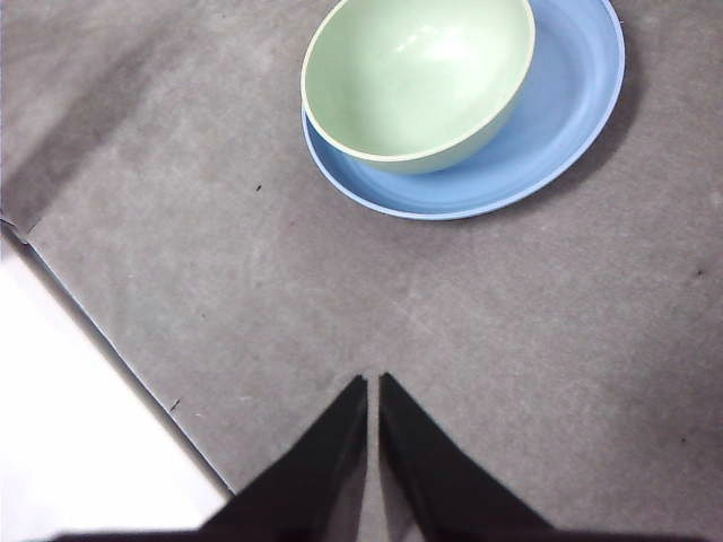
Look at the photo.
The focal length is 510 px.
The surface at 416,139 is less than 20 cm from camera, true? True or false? false
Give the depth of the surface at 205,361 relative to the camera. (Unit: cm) Somewhere near 33.4 cm.
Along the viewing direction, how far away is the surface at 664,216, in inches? It's 10.9 in away.
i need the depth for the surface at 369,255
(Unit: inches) The depth is 12.7 in.
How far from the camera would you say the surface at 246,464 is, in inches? That's 11.9 in.
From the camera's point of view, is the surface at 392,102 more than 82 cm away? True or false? false
